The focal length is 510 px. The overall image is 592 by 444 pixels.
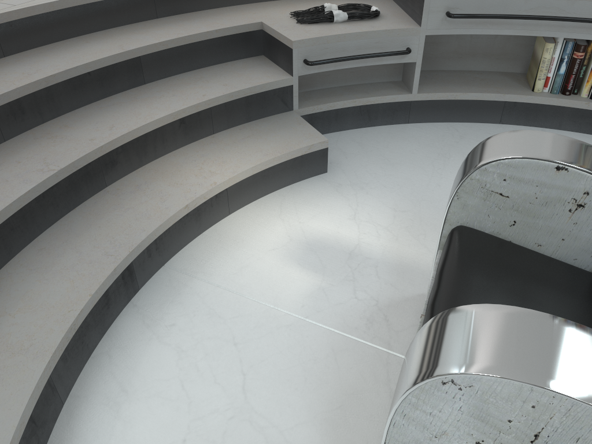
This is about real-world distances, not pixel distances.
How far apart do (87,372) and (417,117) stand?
6.75 feet

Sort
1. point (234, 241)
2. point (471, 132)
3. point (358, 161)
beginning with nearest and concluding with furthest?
point (234, 241)
point (358, 161)
point (471, 132)

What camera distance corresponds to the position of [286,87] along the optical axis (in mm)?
2464

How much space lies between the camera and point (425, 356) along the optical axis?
2.78ft

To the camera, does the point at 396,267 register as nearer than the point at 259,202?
Yes

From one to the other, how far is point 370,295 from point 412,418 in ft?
2.96

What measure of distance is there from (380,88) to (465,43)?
1.92ft

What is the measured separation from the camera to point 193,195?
6.41 feet

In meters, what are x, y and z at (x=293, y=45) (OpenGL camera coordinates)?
(-0.01, 0.74, -2.37)

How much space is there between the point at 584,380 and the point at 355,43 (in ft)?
6.70

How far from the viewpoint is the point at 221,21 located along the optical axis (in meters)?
2.61

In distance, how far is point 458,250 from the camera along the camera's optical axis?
1.28 m

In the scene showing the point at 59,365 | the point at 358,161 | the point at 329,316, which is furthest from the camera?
the point at 358,161

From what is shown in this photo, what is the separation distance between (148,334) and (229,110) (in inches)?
44.3

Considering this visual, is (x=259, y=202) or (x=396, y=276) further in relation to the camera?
(x=259, y=202)

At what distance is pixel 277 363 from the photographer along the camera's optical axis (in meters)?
1.54

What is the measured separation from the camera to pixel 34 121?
6.68 feet

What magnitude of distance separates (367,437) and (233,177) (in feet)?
3.65

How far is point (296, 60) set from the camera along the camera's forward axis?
2.42 meters

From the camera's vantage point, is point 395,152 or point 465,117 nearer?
point 395,152

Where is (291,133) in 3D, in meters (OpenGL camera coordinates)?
(-0.02, 0.33, -2.36)

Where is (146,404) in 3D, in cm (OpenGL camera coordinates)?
(-42, -55, -143)

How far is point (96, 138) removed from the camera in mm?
1966
